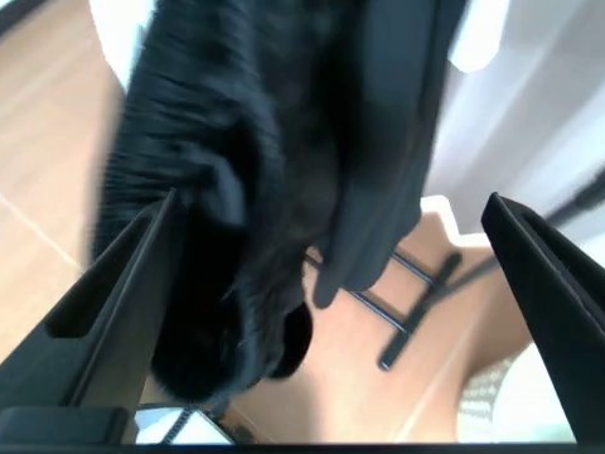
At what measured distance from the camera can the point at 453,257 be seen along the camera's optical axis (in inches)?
48.34

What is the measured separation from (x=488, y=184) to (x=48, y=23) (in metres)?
1.627

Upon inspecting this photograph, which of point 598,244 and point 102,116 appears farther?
point 102,116

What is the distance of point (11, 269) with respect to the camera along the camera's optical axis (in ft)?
3.851

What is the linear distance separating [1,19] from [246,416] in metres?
1.600

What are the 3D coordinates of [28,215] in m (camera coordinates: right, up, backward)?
(-0.830, 0.036, -1.239)

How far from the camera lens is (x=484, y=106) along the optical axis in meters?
0.850

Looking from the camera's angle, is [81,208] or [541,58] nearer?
[541,58]

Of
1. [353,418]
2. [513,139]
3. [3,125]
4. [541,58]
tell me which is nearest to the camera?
[541,58]

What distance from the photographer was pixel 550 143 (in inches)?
31.87

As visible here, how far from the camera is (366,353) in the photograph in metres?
1.131

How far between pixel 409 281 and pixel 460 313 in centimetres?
16.8

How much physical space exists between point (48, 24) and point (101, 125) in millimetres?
514

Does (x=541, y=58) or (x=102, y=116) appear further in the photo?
(x=102, y=116)

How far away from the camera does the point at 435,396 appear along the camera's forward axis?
109.2 centimetres

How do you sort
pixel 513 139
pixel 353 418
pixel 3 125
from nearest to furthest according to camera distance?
1. pixel 513 139
2. pixel 353 418
3. pixel 3 125

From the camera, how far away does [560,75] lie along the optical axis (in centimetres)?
68.4

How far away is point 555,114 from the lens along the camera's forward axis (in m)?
0.746

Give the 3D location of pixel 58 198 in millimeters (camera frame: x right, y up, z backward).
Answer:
(-752, 87, -1263)

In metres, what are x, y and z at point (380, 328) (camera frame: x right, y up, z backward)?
(0.218, -0.286, -1.155)

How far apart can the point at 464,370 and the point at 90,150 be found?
4.317 ft

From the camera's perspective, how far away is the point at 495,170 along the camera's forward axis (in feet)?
3.221

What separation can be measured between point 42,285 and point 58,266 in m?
0.066
